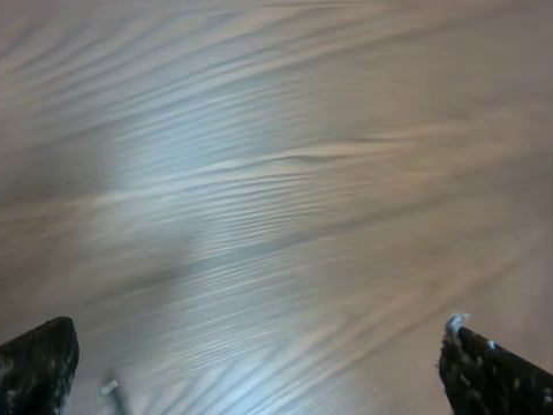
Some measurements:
Prompt: distance from camera to pixel x=12, y=131? Answer in a sentence.
Response: It's about 0.244 m away.

Prompt: Is pixel x=467, y=255 nearer to the camera than pixel x=210, y=76, or the other way round? Tell me briefly.
Response: Pixel x=210, y=76, it seems.

Prompt: which one is more distant pixel x=378, y=63 or pixel x=513, y=209
Answer in a sentence.
Response: Pixel x=513, y=209 is more distant.

Prompt: how far apart pixel x=378, y=63 and pixel x=12, y=131
Tell me briefly.
Response: About 0.309 m, straight-line.

Prompt: Is the gap between the camera and pixel x=504, y=135 smaller than 0.89 m? (yes/no)
Response: yes

